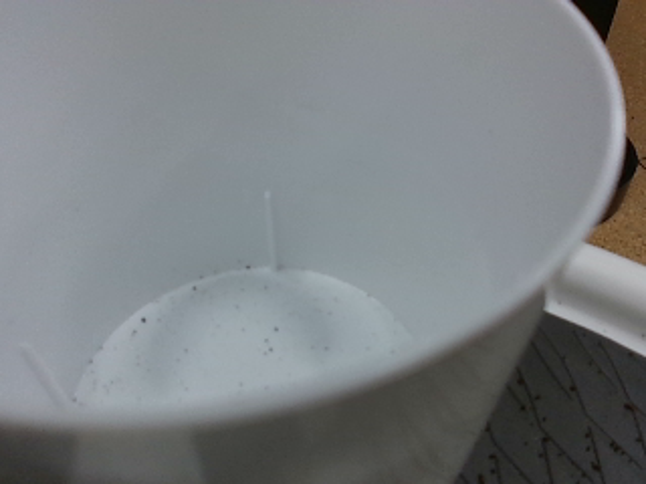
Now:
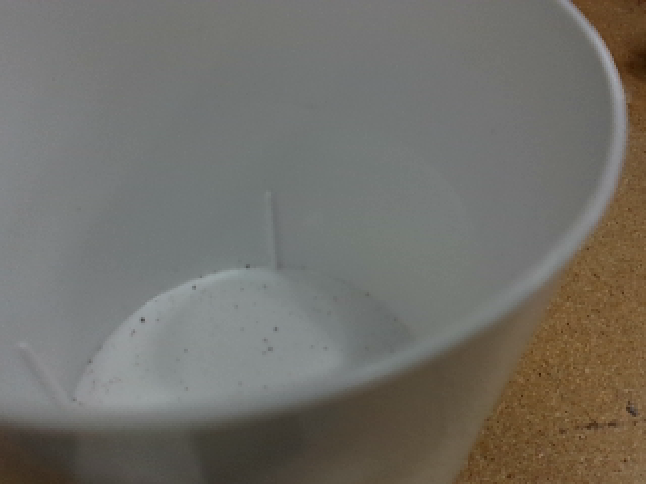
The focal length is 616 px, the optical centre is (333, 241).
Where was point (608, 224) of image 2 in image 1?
out of view
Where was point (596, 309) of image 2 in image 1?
out of view
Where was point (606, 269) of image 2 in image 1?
out of view
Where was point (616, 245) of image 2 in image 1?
out of view
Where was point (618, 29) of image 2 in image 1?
out of view
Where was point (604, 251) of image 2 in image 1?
out of view
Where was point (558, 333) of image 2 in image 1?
out of view
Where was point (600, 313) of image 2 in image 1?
out of view
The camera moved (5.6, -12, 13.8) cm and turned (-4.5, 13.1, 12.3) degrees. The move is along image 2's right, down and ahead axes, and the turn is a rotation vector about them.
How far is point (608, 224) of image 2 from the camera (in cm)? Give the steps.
Same point in image 1: out of view, so can't triangulate
Estimated depth ~ 34.0 cm
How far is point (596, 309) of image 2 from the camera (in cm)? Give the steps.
Same point in image 1: out of view, so can't triangulate
Estimated depth ~ 30.4 cm
